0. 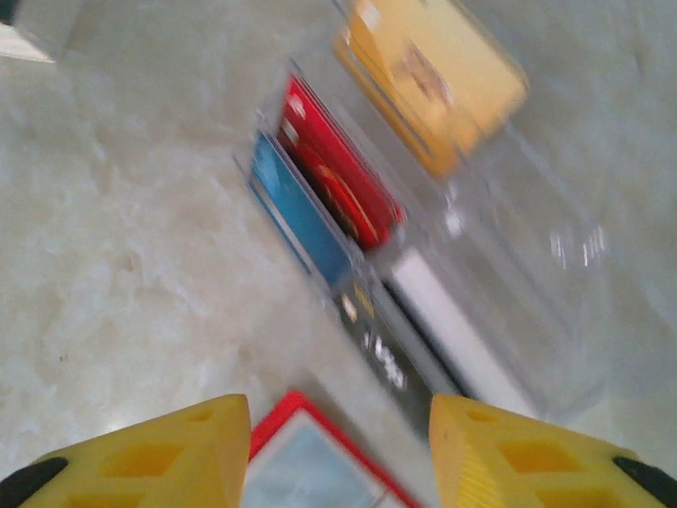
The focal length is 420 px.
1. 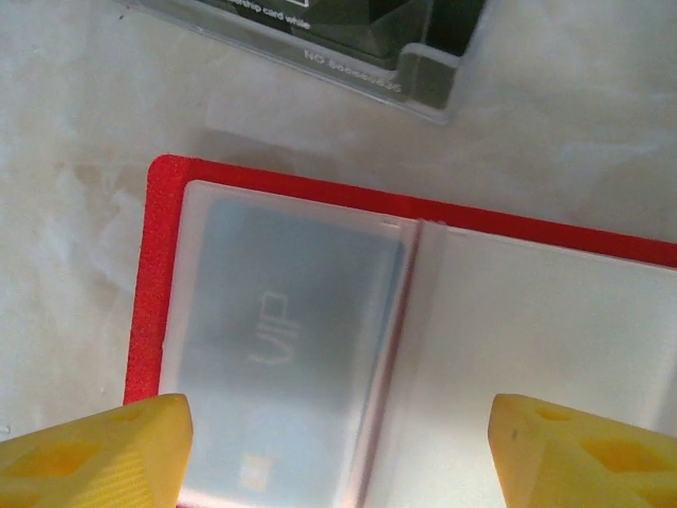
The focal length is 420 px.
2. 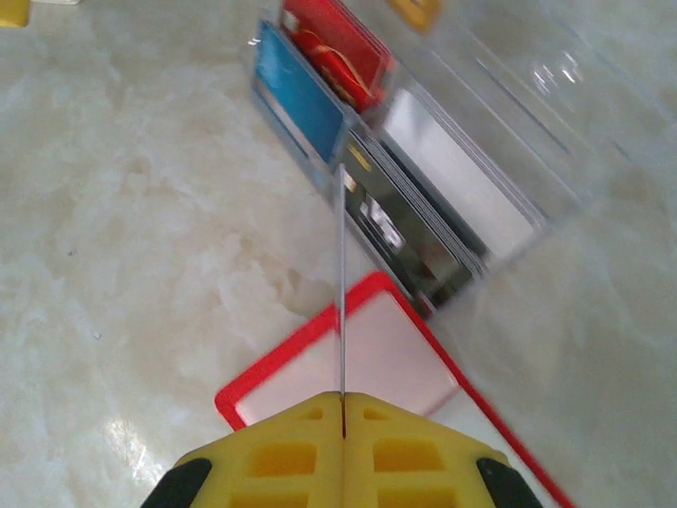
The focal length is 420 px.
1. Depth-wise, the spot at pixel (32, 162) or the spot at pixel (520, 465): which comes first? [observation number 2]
The spot at pixel (520, 465)
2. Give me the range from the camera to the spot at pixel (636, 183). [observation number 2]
24.0 cm
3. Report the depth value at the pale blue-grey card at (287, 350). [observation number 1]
11.4 cm
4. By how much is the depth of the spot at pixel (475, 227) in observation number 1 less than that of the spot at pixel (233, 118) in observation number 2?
16.9 cm
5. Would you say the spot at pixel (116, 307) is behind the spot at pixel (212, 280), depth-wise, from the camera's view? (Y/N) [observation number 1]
Y
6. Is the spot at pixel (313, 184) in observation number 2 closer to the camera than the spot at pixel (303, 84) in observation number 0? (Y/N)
N
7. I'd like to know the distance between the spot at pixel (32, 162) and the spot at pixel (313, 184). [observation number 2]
19.7 cm
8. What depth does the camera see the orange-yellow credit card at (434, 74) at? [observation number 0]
17.1 cm
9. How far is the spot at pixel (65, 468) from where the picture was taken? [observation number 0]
6.1 cm
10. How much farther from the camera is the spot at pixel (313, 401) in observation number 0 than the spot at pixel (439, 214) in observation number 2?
4.7 cm
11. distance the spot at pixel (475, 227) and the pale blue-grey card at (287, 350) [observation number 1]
6.0 cm
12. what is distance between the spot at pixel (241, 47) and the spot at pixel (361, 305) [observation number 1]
8.1 cm
